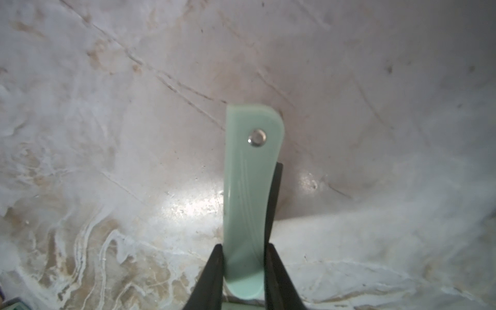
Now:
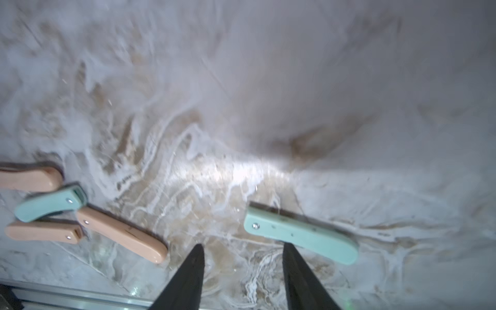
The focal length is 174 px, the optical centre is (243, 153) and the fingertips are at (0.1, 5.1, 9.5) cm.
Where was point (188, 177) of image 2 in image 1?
[126, 279]
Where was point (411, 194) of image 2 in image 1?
[353, 265]
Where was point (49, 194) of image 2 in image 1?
out of view
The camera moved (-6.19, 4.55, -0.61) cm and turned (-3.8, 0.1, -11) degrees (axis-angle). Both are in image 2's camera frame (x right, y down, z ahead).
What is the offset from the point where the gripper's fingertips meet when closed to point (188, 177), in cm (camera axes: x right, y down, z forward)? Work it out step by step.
In image 1: (126, 279)
Lens distortion: small
Without the rotation = (126, 279) rotated by (3.8, -0.1, 11) degrees = (110, 239)
Parallax in x = 110 − 188 = -78 px
Pixels from centre = 110 − 243 = -133 px
Depth = (focal length × move right − pixels from centre × move ahead) / parallax = (174 × (-6.19) − (-133) × (-0.61)) / (-78) = (-1077.06 − 81.13) / (-78) = -1158.19 / (-78) = 14.8 cm
Right of the camera ≈ -4.7 cm
Down from the camera ≈ 1.9 cm
From the fingertips = (right, down, depth) − fingertips = (-4.7, 1.9, 14.8) − (0.1, 5.1, 9.5) = (-4.8, -3.2, 5.3) cm
Would closing now pinch that exact spot? no
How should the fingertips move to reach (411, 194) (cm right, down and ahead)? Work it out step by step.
In image 1: (353, 265)
Lens distortion: small
Without the rotation = (353, 265) rotated by (3.8, -0.1, 11) degrees = (327, 267)
Parallax in x = 327 − 411 = -84 px
Pixels from centre = 327 − 243 = 84 px
Depth = (focal length × move right − pixels from centre × move ahead) / parallax = (174 × (-6.19) − 84 × (-0.61)) / (-84) = (-1077.06 − (-51.24)) / (-84) = -1025.82 / (-84) = 12.2 cm
Right of the camera ≈ 11.7 cm
Down from the camera ≈ 2.7 cm
From the fingertips = (right, down, depth) − fingertips = (11.7, 2.7, 12.2) − (0.1, 5.1, 9.5) = (11.6, -2.4, 2.7) cm
Would closing now pinch that exact spot? no
